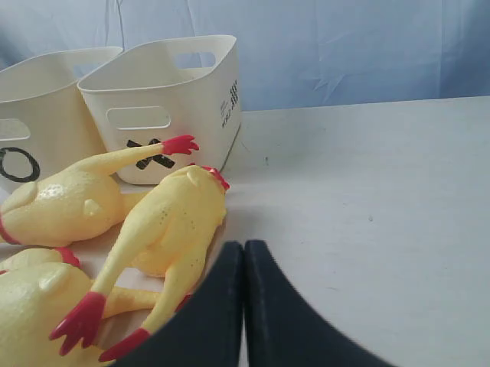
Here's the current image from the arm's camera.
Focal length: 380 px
Side offset from my fingertips to the small chicken at (168,221)? (Unit: centimetres)
left 6.3 centimeters
How far does the TCP still need to travel forward to reach the level of the small chicken at (168,221)? (Unit: centimetres)
approximately 19.1 centimeters
